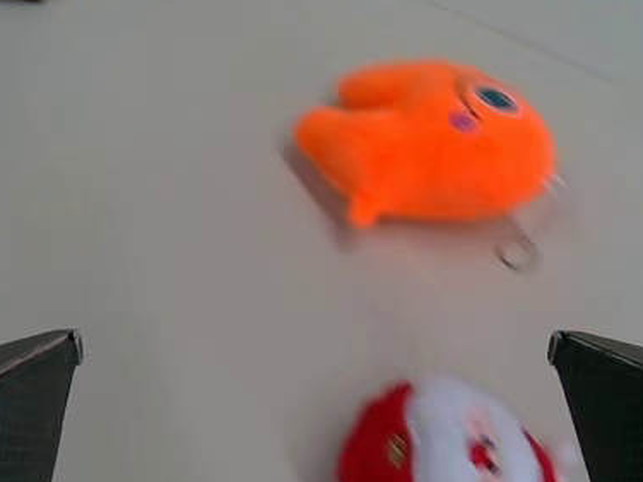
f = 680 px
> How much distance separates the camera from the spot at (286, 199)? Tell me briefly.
Approximately 31.3 cm.
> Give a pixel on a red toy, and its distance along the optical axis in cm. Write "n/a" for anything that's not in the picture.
(454, 474), 19.3 cm
